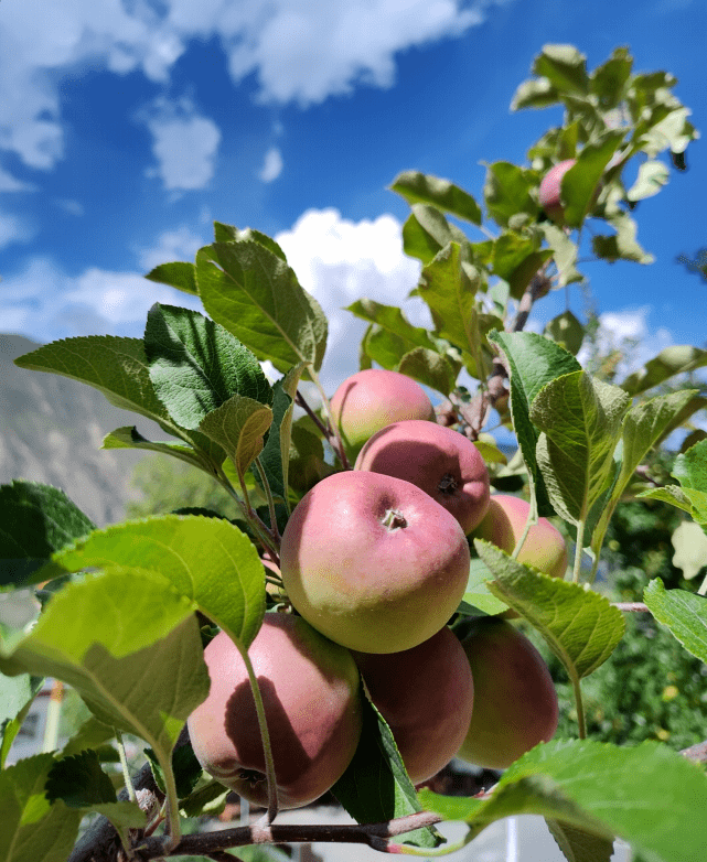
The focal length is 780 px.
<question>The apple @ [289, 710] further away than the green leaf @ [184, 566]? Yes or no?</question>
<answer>yes</answer>
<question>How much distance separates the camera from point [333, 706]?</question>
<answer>Maybe 29.2 centimetres.</answer>
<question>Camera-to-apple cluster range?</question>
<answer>Roughly 28.2 centimetres from the viewpoint.</answer>
